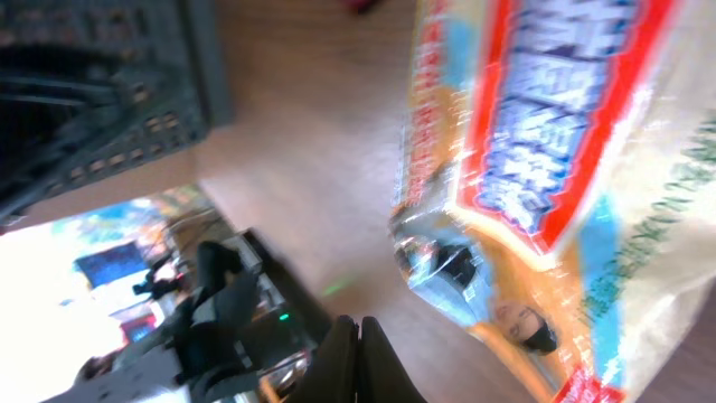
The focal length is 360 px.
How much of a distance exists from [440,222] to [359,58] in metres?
0.127

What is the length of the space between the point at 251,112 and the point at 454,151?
1.095 ft

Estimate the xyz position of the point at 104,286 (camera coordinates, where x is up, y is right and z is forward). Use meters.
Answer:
(-0.537, -1.570, 2.258)

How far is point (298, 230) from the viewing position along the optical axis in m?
0.425

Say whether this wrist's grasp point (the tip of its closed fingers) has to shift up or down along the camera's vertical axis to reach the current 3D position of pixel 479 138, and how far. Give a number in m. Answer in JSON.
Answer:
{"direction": "up", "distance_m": 0.058}

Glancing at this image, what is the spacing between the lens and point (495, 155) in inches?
5.23

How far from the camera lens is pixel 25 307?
2.122m

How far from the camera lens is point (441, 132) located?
0.145 metres

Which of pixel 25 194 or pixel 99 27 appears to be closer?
pixel 25 194

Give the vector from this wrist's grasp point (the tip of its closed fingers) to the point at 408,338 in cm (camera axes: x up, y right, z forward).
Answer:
(-7.9, 4.5, 20.5)

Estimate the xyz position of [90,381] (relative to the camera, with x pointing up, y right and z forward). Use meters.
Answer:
(-0.177, -0.260, 0.353)

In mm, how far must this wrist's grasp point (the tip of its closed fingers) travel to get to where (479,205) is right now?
79

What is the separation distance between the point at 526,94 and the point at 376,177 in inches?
5.96

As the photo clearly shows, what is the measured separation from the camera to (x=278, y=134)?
1.255 feet

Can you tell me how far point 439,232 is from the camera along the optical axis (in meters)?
0.166

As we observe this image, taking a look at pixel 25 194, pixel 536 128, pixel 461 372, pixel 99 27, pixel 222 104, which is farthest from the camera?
pixel 222 104

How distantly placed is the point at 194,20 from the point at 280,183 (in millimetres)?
207

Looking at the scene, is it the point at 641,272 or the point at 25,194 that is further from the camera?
the point at 25,194

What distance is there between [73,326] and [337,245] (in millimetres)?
2612

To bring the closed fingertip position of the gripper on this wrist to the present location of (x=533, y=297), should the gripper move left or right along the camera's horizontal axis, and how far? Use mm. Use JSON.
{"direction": "right", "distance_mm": 68}

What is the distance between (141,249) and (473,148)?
103.41 inches

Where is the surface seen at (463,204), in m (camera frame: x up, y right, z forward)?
(-0.002, 0.045, 0.151)

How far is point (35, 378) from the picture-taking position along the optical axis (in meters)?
2.087

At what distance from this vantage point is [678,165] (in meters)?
0.095

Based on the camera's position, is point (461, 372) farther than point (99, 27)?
No

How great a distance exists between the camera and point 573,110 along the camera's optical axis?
108 millimetres

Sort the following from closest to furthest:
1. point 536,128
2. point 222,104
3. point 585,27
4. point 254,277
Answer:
point 585,27
point 536,128
point 222,104
point 254,277
